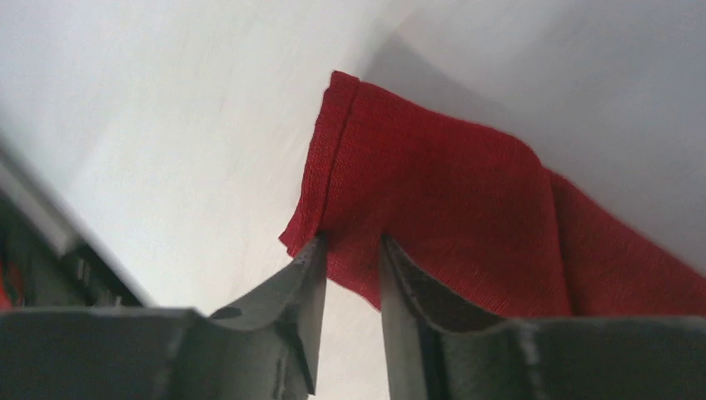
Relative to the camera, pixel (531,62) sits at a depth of 4.8 inches.
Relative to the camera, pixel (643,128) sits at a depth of 4.6 inches.
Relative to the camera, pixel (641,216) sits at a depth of 5.0 inches.
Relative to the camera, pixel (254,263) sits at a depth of 7.6 inches.
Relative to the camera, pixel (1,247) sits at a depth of 9.5 inches.
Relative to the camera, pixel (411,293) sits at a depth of 3.4 inches.
